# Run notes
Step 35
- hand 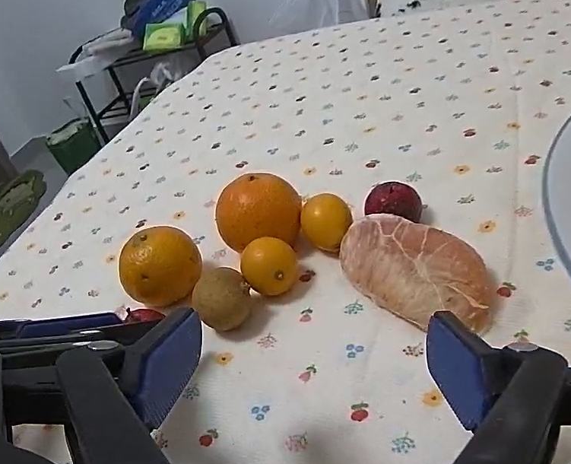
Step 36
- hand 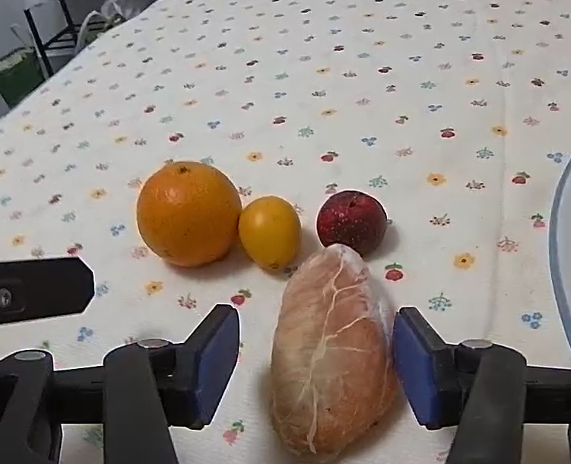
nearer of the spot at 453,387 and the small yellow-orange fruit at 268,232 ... spot at 453,387
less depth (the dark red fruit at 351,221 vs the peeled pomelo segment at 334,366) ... peeled pomelo segment
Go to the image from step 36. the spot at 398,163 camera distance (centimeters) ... 25
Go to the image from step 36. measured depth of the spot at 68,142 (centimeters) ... 32
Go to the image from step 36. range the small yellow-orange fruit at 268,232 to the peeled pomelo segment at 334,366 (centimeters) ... 8
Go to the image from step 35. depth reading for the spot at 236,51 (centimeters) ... 56
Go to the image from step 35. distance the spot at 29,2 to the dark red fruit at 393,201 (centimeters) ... 244
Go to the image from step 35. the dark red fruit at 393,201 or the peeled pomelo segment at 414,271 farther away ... dark red fruit
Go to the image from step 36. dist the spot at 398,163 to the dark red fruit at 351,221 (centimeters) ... 6
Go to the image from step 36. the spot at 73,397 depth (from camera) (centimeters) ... 9
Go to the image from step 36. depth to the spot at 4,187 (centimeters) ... 30
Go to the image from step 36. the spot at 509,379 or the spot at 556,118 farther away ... spot at 556,118
